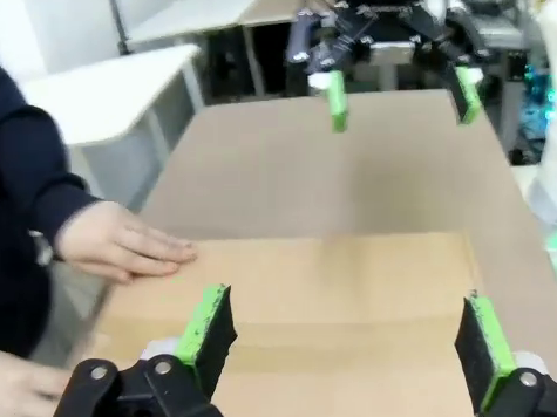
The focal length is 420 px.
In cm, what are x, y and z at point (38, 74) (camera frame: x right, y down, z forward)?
(-97.5, -53.0, 145.8)

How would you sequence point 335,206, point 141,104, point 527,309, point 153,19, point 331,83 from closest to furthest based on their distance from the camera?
1. point 331,83
2. point 527,309
3. point 335,206
4. point 141,104
5. point 153,19

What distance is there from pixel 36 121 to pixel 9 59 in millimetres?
1326

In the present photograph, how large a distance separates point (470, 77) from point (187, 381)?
25.3cm

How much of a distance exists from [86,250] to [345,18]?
324 mm

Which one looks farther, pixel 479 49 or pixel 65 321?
pixel 65 321

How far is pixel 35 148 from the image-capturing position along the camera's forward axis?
441 millimetres

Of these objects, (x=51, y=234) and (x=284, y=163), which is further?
(x=284, y=163)

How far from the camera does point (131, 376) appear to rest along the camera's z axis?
98 mm

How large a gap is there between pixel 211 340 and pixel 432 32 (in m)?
0.26

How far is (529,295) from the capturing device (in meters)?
0.39

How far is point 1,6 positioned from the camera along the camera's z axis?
4.178 feet

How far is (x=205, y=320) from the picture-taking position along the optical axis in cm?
12.4

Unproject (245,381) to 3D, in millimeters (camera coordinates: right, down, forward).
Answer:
(-33, 161, 372)

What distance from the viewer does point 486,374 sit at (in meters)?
0.10

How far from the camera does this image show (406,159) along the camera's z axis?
621 mm

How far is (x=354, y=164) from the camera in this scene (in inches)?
25.13

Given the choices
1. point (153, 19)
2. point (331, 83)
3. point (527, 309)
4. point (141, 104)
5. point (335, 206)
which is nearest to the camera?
point (331, 83)

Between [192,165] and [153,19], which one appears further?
[153,19]

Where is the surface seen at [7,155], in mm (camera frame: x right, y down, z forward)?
(-327, -63, 435)

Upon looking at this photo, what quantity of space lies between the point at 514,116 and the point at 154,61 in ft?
5.32

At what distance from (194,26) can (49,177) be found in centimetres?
126.6

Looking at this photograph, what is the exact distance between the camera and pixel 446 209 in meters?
0.53
